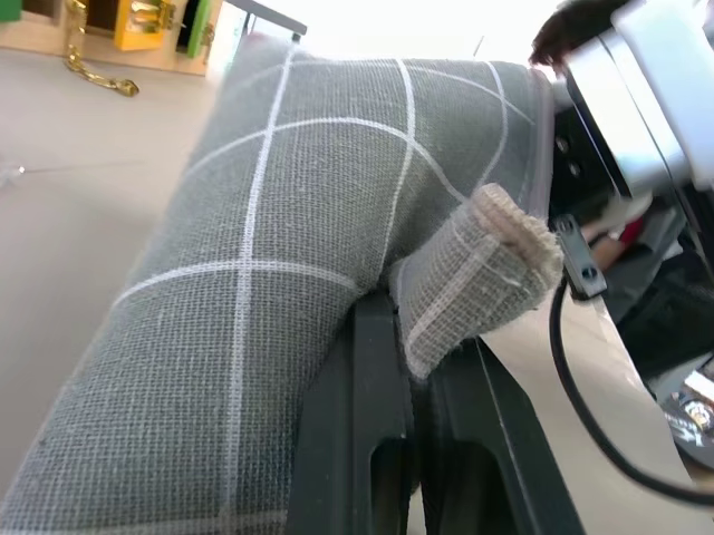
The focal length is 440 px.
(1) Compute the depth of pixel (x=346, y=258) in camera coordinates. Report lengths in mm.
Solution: That's 85 millimetres.
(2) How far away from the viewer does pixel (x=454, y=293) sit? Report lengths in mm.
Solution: Somewhere near 61 millimetres.
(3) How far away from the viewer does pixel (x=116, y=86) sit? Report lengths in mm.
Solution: It's about 429 millimetres away.
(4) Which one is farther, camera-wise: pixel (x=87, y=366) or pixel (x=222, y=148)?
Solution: I think pixel (x=222, y=148).
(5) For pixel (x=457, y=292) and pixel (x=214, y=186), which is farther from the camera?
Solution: Pixel (x=214, y=186), it's more distant.
